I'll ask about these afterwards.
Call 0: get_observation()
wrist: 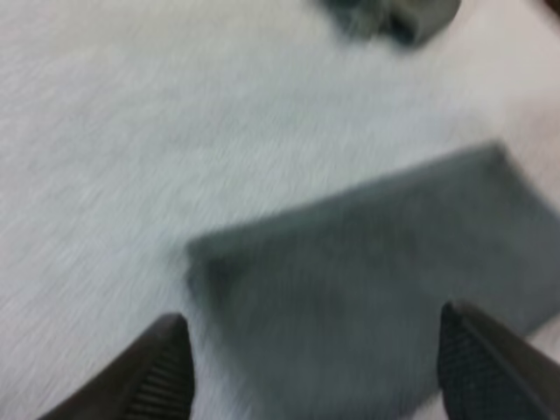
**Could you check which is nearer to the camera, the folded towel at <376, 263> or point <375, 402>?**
Point <375, 402>.

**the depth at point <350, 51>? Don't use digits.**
Five hundred five millimetres.

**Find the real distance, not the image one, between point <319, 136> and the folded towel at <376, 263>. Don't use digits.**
One hundred eighteen millimetres.

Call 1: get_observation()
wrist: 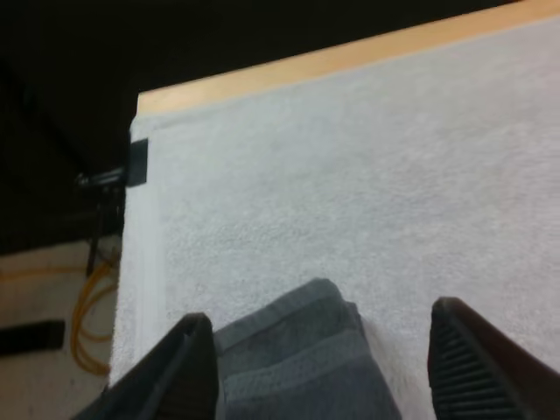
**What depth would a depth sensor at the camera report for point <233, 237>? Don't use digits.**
Six hundred three millimetres.

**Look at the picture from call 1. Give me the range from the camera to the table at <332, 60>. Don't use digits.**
Seven hundred sixty-eight millimetres.

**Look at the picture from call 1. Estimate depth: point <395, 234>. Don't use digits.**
Five hundred fifty-seven millimetres.

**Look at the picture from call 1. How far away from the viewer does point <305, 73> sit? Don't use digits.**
Seven hundred sixty-four millimetres.

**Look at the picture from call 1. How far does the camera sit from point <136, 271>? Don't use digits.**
Six hundred three millimetres.

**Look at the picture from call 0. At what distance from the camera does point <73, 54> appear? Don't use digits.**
Three hundred ninety-five millimetres.

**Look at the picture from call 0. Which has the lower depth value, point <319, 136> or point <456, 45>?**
Point <319, 136>.

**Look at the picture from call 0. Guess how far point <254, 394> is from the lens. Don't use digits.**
Two hundred ninety-seven millimetres.

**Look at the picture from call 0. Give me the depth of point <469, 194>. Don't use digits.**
Four hundred forty-two millimetres.

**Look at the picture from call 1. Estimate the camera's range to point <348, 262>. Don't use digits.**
Five hundred forty-eight millimetres.

